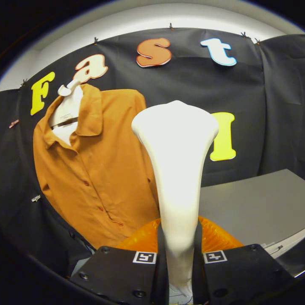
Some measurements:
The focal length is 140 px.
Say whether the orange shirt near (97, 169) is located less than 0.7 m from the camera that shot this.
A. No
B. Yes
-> B
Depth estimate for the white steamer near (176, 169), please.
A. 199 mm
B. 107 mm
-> B
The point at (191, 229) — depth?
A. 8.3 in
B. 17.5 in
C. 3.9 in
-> C
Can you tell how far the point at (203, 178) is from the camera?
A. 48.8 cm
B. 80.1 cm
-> B
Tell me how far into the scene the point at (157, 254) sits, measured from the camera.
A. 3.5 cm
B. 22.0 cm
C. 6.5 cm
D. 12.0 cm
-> C
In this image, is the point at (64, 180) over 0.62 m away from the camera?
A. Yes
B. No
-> B
